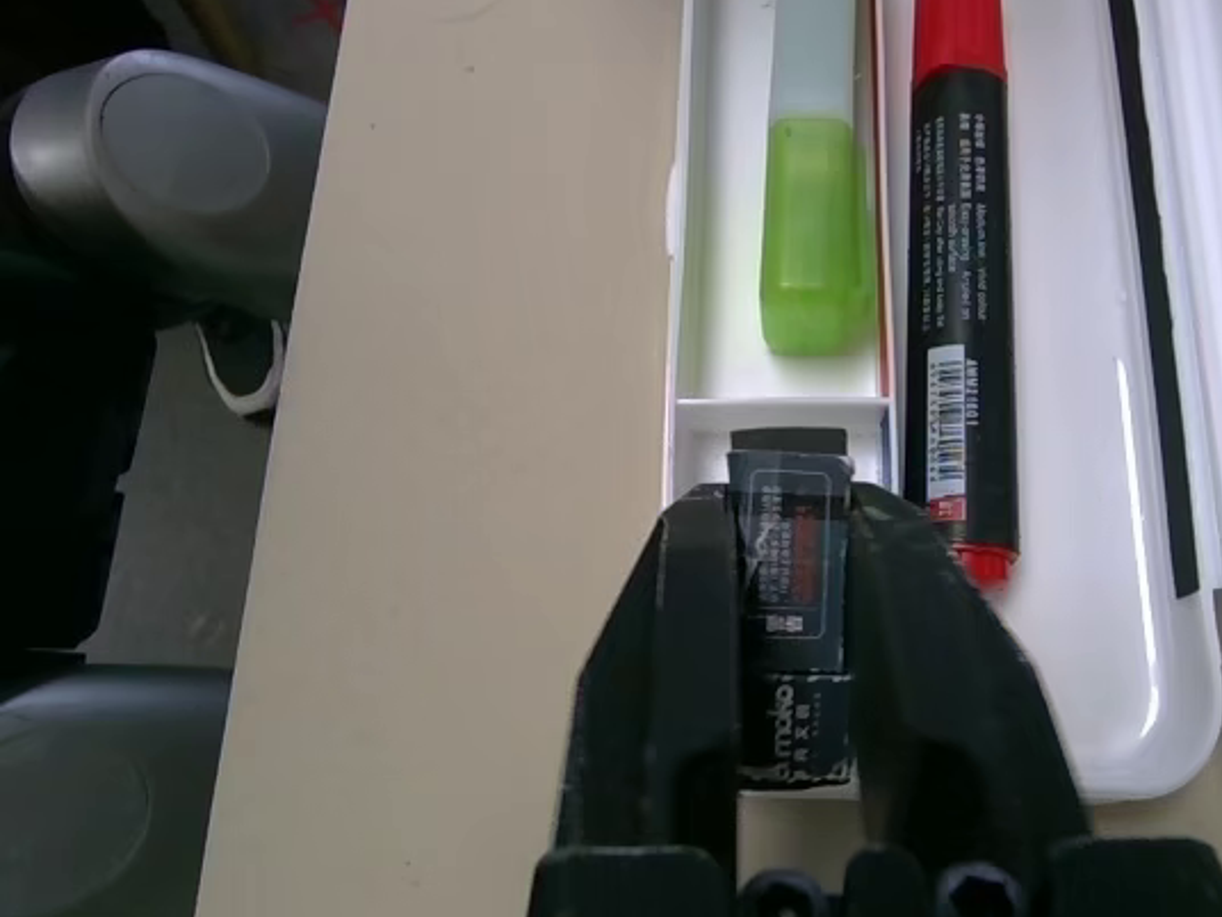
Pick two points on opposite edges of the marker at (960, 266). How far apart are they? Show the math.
Physical size ≈ 1.7 cm
Edge pixels: (911, 268), (1011, 265)
Size in pixels = √((1011 − 911)² + (268 − 265)²) = 100 px
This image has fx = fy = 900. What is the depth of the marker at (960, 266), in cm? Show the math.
Distance = focal length × physical size ÷ size in pixels = 900 × 1.7 ÷ 100 = 15.3 cm
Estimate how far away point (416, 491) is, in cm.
16.5
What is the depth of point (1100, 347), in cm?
15.9
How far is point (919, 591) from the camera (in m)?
0.093
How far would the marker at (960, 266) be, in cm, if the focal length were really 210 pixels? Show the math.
Distance = focal length × physical size ÷ size in pixels = 210 × 1.7 ÷ 100 = 3.6 cm
